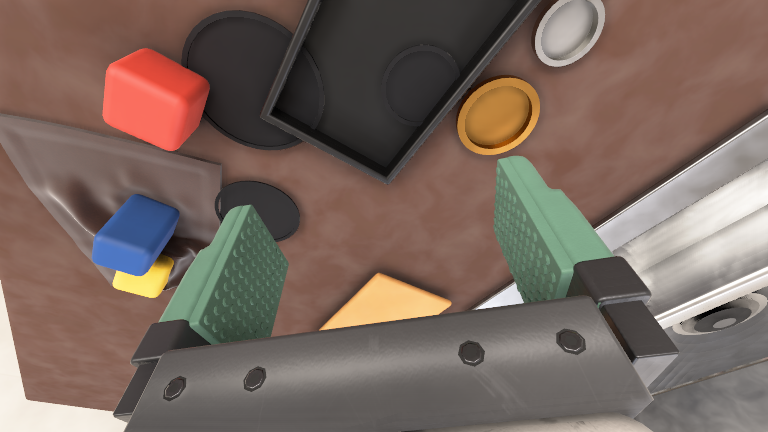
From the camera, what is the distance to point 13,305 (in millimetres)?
486

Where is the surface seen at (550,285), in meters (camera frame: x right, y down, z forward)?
(0.044, 0.018, 0.083)

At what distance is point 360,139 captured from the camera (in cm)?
31.0

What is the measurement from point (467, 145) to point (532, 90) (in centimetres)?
7.2

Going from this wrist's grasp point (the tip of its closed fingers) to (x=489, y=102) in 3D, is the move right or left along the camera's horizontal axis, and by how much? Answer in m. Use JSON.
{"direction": "right", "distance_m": 0.100}

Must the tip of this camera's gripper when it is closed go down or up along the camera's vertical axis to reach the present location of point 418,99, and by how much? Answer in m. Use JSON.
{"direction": "up", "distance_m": 0.106}

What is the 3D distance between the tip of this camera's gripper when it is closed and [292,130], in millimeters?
187

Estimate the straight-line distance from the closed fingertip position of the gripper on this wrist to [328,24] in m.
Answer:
0.19

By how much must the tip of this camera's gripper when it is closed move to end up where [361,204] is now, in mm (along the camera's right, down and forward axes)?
(-25, -14, 238)

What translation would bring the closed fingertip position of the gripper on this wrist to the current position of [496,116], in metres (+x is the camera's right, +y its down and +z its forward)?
(0.110, -0.096, 0.170)

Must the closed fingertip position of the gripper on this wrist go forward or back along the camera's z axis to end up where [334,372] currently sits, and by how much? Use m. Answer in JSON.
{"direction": "back", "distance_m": 0.070}

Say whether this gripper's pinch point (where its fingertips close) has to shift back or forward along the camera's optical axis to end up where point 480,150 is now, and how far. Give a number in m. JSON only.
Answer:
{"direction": "forward", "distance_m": 0.185}

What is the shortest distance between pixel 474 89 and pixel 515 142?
0.07m

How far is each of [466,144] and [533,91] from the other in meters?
0.07

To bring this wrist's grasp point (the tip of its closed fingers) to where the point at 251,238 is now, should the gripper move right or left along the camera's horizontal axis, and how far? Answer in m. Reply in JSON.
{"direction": "left", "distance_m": 0.049}

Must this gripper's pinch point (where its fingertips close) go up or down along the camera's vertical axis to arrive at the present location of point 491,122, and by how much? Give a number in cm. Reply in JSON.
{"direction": "up", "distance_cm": 9.2}

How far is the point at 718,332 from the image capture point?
0.81 meters

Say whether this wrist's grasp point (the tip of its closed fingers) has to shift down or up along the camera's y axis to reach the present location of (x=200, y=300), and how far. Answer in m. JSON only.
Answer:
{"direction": "down", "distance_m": 0.024}

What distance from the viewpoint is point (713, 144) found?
328mm

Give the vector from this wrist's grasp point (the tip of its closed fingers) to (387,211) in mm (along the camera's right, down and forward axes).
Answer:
(6, -6, 247)
